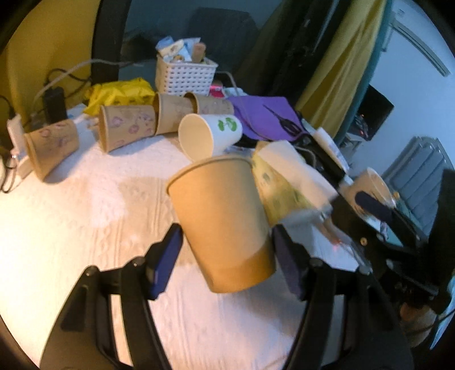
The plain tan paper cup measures 55 millimetres across.
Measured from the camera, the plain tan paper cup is 96 millimetres away.
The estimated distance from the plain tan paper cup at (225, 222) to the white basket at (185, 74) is 271 millimetres.
